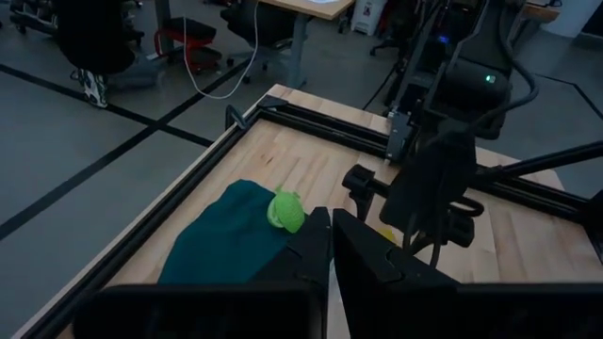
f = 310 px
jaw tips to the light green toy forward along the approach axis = 0.328 metres.
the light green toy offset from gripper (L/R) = 0.039 metres to the left.
